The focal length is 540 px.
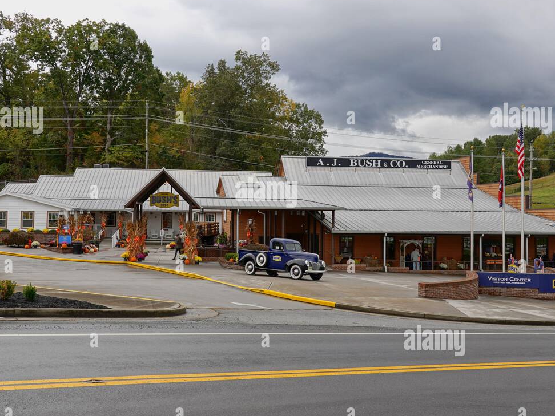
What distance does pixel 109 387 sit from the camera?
25.9 feet

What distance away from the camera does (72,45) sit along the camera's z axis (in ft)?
220

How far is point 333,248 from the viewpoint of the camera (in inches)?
1531

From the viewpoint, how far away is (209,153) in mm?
77861

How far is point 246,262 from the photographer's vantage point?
2901 centimetres

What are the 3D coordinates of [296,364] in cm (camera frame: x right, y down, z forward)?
(35, 289, 997)

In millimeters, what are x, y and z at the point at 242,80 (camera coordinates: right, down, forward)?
(-4993, -18405, 78433)

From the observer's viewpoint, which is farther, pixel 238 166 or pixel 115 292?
pixel 238 166

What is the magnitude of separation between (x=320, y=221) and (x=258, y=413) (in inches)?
1271

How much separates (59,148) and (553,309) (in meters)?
63.5

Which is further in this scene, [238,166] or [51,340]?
[238,166]

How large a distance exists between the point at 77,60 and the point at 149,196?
38.9 meters

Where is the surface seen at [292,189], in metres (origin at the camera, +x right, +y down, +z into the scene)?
(1.28, -1.60, 46.39)

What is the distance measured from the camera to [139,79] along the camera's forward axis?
232 ft

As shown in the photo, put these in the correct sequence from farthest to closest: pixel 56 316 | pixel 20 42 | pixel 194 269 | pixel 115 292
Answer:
pixel 20 42 → pixel 194 269 → pixel 115 292 → pixel 56 316

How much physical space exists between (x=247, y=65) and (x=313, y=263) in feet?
184

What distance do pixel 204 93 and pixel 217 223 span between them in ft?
110

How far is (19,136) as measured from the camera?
70.1 metres

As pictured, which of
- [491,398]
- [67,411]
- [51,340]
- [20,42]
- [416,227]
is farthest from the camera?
[20,42]

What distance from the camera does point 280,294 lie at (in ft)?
70.1

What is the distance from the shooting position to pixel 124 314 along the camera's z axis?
14.8m

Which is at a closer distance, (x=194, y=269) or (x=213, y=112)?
(x=194, y=269)

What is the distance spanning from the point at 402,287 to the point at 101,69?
5453cm
